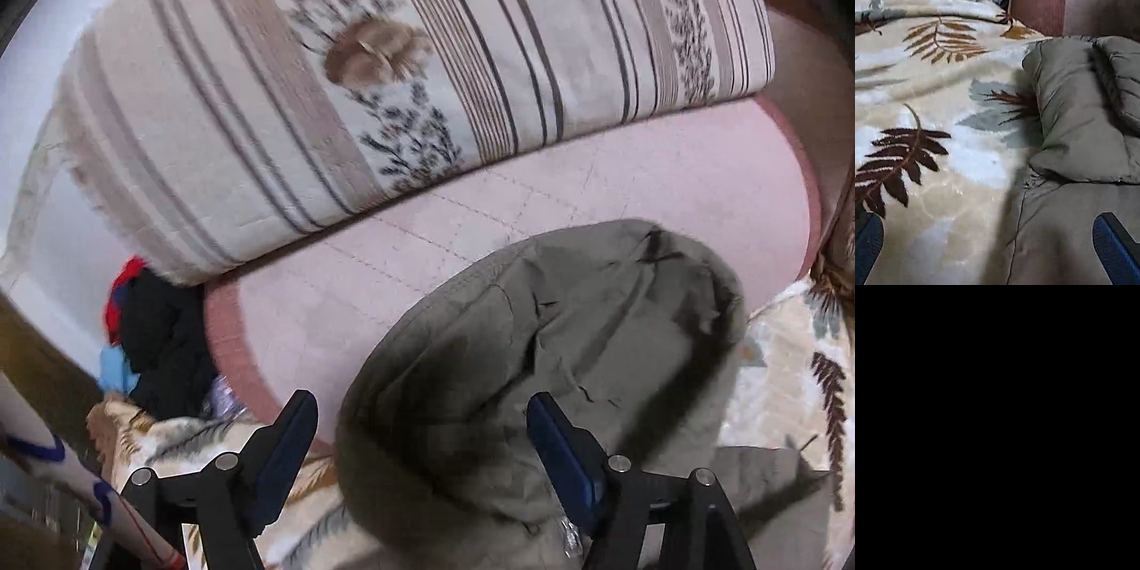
Operator: What is the distance between the camera and the spot at (952, 45)?
Robot: Somewhere near 38.2 cm.
Operator: What is the distance between the camera and the spot at (911, 160)?
Robot: Somewhere near 21.5 cm.
Operator: What is the distance between the camera and the spot at (1038, 30)?
Robot: Somewhere near 48.5 cm.
Operator: What is the distance between the camera and the spot at (960, 192)?
Robot: Somewhere near 20.1 cm.
Operator: What is the distance between the camera and the spot at (886, 3)?
Robot: Somewhere near 43.9 cm.
Operator: What is the distance between the camera and the spot at (905, 180)?
Robot: Somewhere near 20.0 cm.
Operator: How far from the spot at (911, 160) is the spot at (905, 180)?
Robot: Looks like 2.1 cm.
